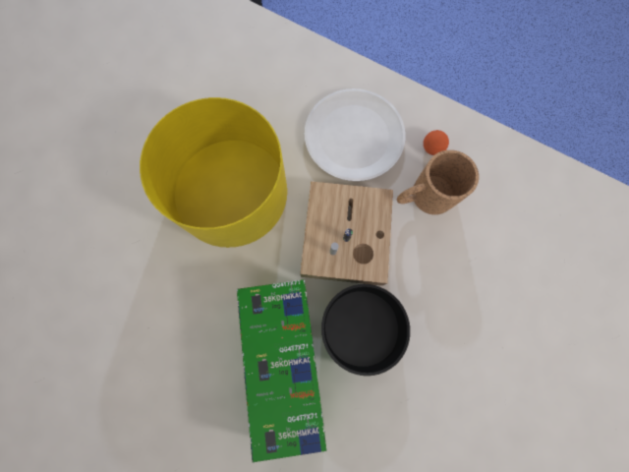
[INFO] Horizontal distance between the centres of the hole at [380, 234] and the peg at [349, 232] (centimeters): 5
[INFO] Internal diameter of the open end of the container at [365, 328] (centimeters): 11
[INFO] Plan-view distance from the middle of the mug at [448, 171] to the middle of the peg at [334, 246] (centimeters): 19
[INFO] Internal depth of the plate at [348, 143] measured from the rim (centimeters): 1
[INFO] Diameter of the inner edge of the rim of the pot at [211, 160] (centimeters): 18
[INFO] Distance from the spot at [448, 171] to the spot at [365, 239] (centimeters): 17
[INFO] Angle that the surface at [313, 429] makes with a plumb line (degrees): 90
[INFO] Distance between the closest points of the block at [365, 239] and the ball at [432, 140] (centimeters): 9
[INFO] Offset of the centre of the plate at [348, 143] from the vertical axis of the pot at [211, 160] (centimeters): 22
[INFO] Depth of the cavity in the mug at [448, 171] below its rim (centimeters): 8
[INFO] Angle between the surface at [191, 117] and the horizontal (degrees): 90
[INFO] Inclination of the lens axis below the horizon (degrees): 77
